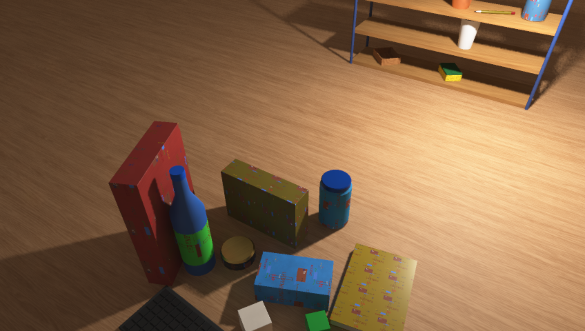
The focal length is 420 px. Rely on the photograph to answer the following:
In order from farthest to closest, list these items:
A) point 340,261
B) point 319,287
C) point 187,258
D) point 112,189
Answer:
point 340,261, point 187,258, point 319,287, point 112,189

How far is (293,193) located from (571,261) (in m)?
0.697

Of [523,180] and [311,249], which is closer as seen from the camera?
[311,249]

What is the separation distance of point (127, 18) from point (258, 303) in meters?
1.943

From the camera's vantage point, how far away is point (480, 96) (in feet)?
5.221

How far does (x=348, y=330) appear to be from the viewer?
2.887ft

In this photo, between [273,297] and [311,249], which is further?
[311,249]

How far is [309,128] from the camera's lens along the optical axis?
1.449m

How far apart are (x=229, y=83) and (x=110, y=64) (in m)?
0.580

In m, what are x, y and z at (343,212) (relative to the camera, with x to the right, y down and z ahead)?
(0.129, 0.118, 1.055)

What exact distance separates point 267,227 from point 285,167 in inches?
10.90

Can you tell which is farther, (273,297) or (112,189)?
(273,297)

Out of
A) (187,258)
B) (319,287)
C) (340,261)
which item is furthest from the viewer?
(340,261)

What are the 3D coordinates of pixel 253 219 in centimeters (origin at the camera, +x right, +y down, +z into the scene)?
(-10.1, 14.1, 107.7)

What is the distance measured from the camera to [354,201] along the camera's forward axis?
3.857 ft

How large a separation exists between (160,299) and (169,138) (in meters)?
0.359

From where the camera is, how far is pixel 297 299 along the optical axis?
2.975ft

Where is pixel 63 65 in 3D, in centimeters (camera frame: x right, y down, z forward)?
(-101.6, -44.2, 183.9)

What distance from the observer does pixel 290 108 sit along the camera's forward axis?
5.081ft

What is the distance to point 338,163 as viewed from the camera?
1.301 m

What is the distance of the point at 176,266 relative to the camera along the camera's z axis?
0.988 metres

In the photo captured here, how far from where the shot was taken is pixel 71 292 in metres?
0.961

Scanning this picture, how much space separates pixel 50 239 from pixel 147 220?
1.437 ft
